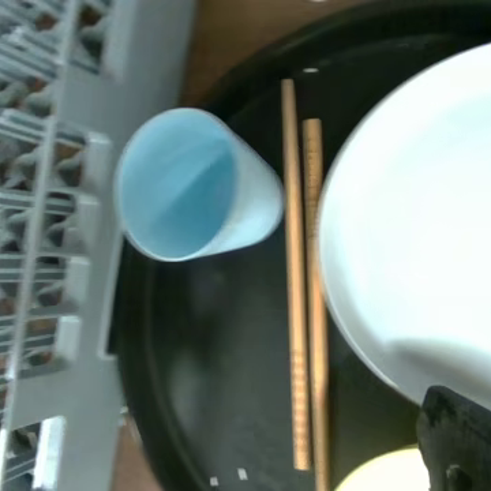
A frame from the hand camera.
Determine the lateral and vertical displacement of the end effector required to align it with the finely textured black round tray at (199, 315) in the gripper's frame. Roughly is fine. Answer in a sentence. The sideways and vertical offset from the gripper's axis to the finely textured black round tray at (199, 315) is 0.01 metres left and 0.11 metres down.
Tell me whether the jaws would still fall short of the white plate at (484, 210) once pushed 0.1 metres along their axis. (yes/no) Yes.
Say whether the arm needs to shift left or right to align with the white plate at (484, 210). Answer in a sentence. From the hand's current position, the white plate at (484, 210) is to the right.
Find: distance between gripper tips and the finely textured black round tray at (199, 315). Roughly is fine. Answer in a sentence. From the end effector fingertips to the finely textured black round tray at (199, 315) it is 0.22 metres.
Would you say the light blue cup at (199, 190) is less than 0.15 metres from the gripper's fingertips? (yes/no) No.
